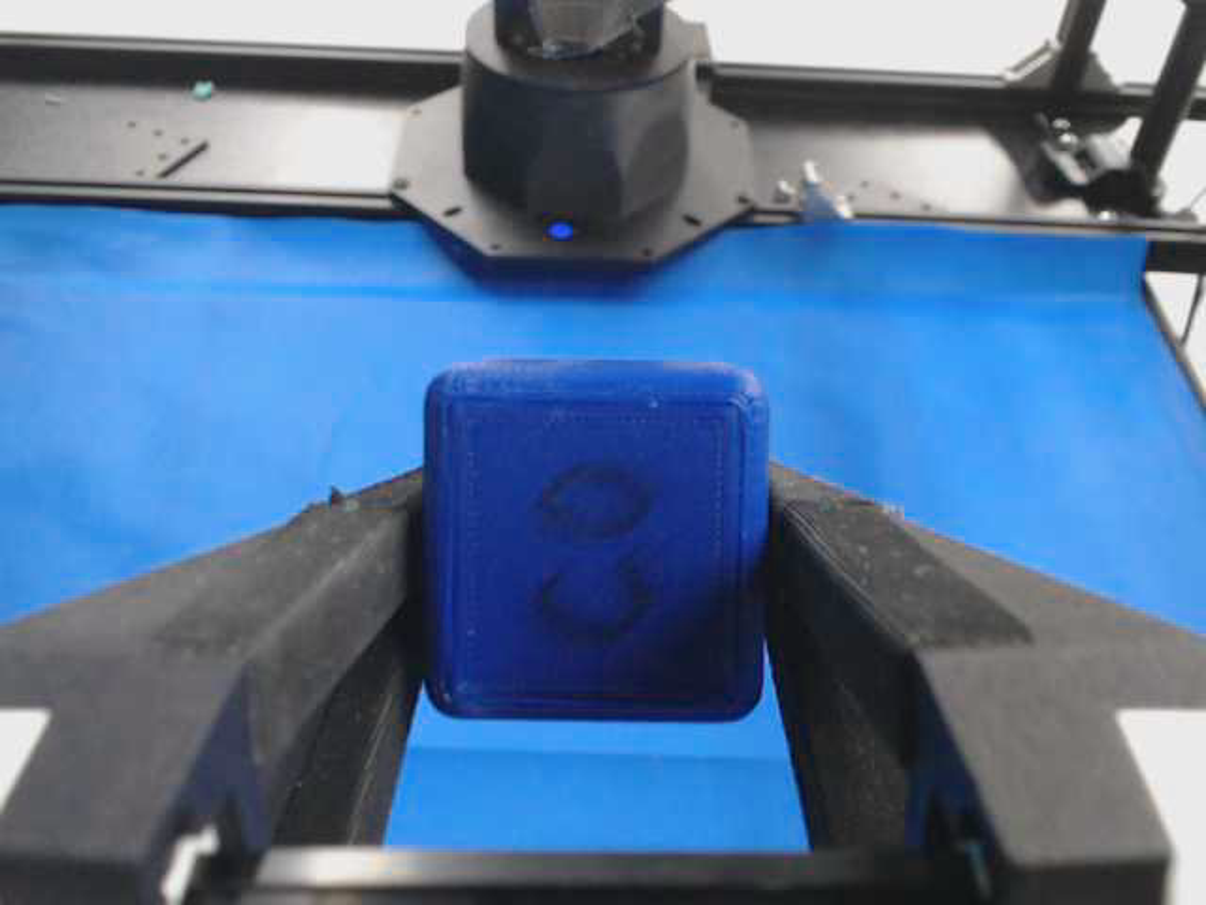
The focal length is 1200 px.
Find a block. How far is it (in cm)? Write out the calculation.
Position in the image: (594, 568)
Endpoints: (595, 361), (595, 719)
Size in pixels = 719 − 361 = 358 px
Actual size ≈ 4.1 cm
Depth = focal length × actual size ÷ size in pixels = 1200 × 4.1 ÷ 358 = 13.7 cm
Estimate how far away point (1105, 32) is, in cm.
85.8
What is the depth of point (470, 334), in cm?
60.4
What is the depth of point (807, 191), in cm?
65.3
